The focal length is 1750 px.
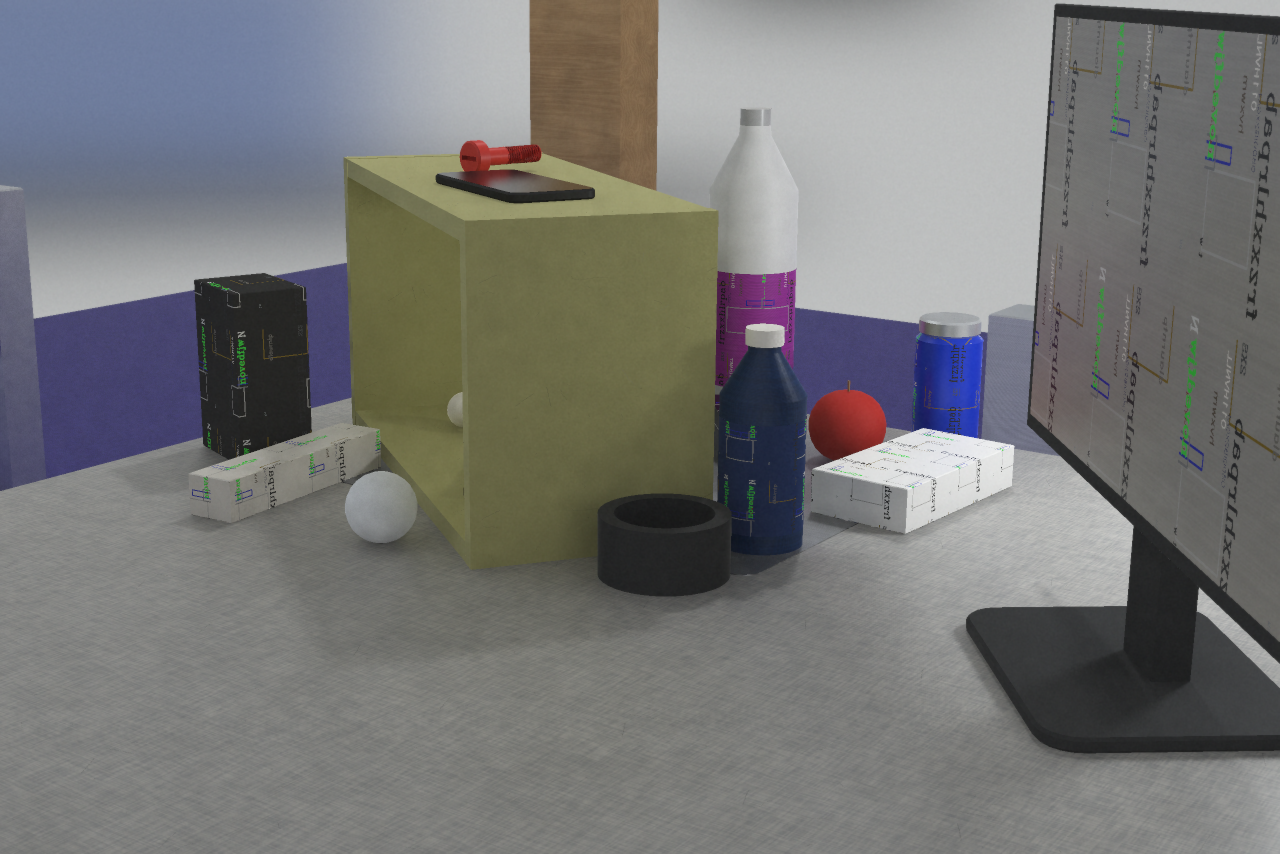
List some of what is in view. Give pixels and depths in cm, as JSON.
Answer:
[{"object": "bottle", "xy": [763, 447], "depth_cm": 133.7}, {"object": "box", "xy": [911, 480], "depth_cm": 142.8}]

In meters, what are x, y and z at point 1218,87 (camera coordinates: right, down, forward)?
(0.316, -0.186, 0.956)

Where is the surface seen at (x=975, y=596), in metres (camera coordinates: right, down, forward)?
(0.245, 0.124, 1.275)

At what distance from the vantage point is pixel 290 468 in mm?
1481

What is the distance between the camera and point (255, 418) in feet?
5.198

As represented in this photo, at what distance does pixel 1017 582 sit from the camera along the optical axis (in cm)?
130.5

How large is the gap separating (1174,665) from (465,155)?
2.505 ft

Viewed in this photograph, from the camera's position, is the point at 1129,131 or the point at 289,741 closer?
the point at 289,741

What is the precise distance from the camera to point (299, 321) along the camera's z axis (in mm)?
1589

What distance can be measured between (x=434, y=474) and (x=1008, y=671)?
58.5 cm

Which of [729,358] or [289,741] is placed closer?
[289,741]

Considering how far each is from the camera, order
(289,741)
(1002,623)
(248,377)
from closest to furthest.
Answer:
1. (289,741)
2. (1002,623)
3. (248,377)

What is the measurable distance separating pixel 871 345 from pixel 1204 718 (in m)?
5.055

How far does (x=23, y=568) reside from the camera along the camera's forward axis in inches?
51.86

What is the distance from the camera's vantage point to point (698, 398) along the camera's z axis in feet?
4.433

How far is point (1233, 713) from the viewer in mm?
1051

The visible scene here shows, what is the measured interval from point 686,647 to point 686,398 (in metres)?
0.243

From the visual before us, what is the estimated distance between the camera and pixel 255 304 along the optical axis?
1.561 m
